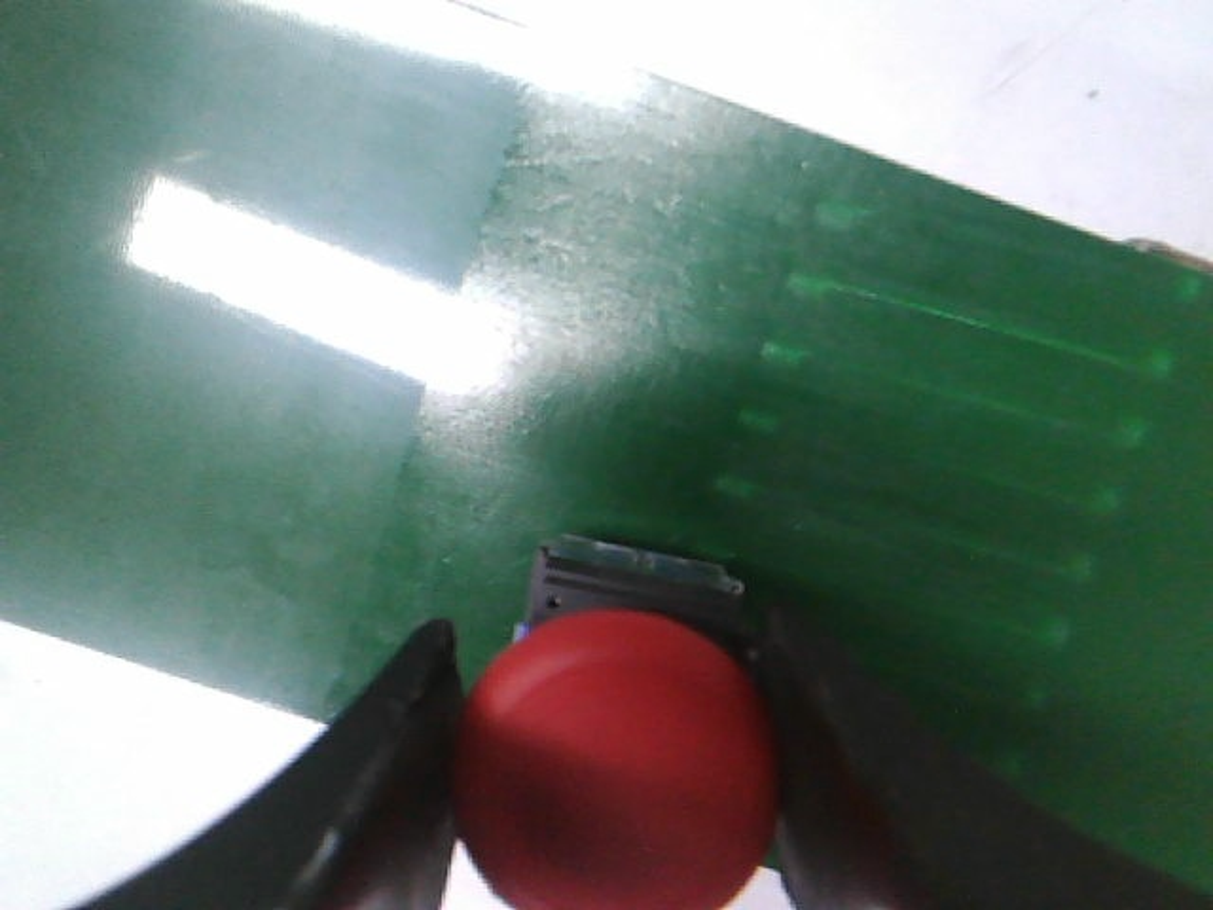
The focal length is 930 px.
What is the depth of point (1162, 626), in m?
0.198
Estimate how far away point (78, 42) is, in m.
0.190
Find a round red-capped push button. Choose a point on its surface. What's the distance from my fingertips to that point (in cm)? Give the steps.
Where the fingertips would meet: at (624, 689), depth: about 11.7 cm
Round red-capped push button: at (616, 782), depth: about 9.3 cm
Ahead = object depth - fingertip depth = 9.3 - 11.7 = -2.4 cm
Right of the fingertips: about -0.1 cm
Down from the fingertips: about 0.3 cm
Total distance = sqrt(ahead^2 + right^2 + down^2) = sqrt((-2.4)^2 + (-0.1)^2 + 0.3^2) = 2.4 cm
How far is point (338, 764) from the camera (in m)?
0.081
